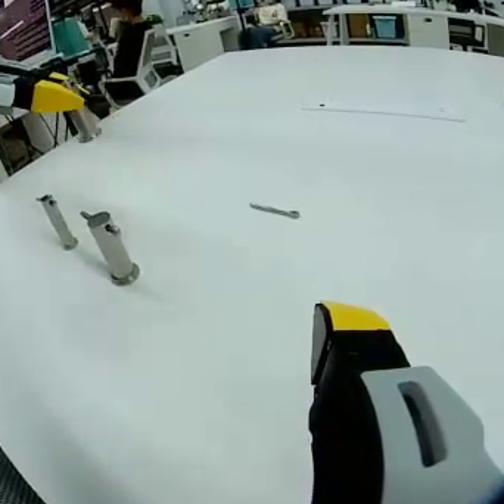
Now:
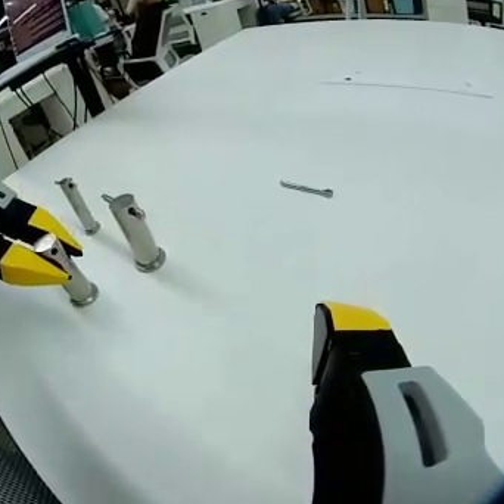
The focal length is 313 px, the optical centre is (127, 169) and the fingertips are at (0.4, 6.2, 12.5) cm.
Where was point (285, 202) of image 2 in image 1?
[257, 222]
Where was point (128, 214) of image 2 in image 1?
[105, 230]
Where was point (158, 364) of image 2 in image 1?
[133, 370]
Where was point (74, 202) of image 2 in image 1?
[53, 218]
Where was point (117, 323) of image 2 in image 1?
[94, 333]
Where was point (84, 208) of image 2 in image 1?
[63, 224]
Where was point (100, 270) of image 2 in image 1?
[77, 282]
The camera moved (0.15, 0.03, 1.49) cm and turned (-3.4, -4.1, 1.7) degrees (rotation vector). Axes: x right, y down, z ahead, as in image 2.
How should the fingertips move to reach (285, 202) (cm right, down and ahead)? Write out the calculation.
In image 1: (257, 222)
Lens distortion: too large to triangulate
Depth ≈ 24.5 cm
Right of the camera ≈ 13.7 cm
Down from the camera ≈ 2.9 cm
From the fingertips = (right, down, depth) − fingertips = (13.7, 2.9, 24.5) − (0.4, 6.2, 12.5) = (13.3, -3.3, 12.0) cm
Is that point where the fingertips would close? no
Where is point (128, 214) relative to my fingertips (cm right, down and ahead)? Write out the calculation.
In image 1: (105, 230)
Lens distortion: small
With the camera's turn undone = (105, 230) rotated by (3.4, 4.1, -1.7) degrees = (129, 211)
Parallax in y = 211 − 214 = -3 px, too small to triangulate
Depth ≈ 21.7 cm
Right of the camera = (x − centre x) × depth ÷ focal length = (128 − 127) × 21.7 ÷ 313 = 0.1 cm
Down from the camera = (y − centre y) × depth ÷ focal length = (214 − 169) × 21.7 ÷ 313 = 3.1 cm
From the fingertips = (right, down, depth) − fingertips = (0.1, 3.1, 21.7) − (0.4, 6.2, 12.5) = (-0.3, -3.1, 9.2) cm
Is that point where the fingertips would close? no
